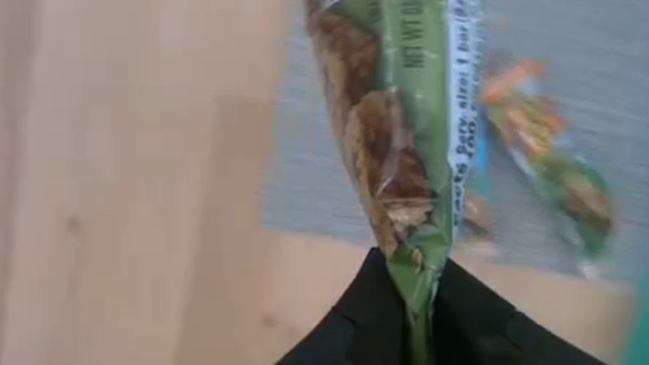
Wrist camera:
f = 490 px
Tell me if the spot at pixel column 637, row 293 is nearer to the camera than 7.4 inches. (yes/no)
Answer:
no
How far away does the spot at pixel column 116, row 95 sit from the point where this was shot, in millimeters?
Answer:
263 millimeters
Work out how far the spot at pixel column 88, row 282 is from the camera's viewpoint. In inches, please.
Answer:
11.2 inches
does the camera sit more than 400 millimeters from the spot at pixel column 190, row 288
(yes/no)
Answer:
no
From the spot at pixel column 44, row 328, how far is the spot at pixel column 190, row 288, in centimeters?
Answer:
8.4 centimeters
